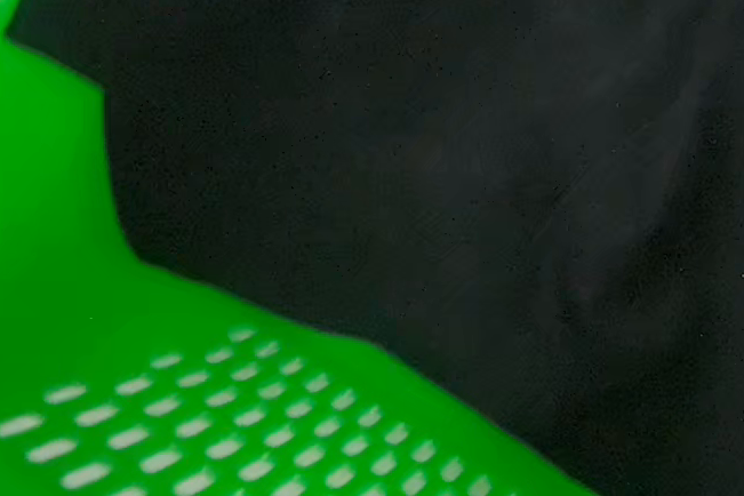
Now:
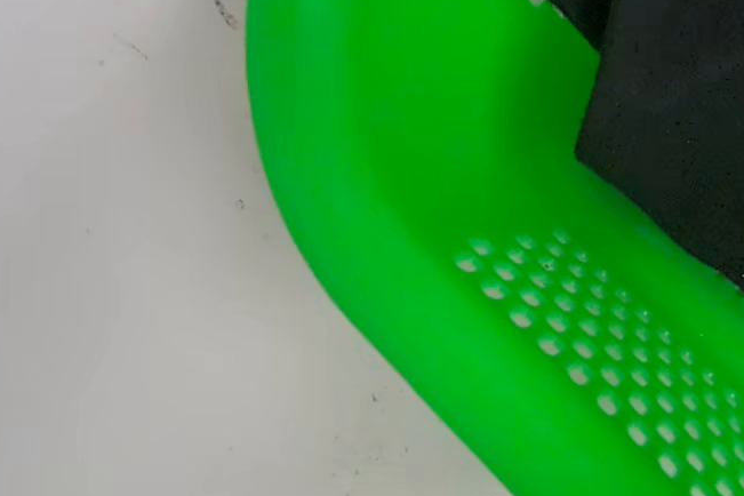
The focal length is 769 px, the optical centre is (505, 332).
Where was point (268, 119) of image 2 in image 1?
out of view
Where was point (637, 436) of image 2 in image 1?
out of view
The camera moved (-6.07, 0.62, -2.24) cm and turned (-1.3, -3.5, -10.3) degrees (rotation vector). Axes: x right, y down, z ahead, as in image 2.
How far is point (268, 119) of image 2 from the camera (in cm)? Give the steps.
Match in image 1: out of view, so can't triangulate
Estimated depth ~ 14.2 cm
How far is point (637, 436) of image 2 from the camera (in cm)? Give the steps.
Match in image 1: out of view, so can't triangulate
Estimated depth ~ 14.0 cm
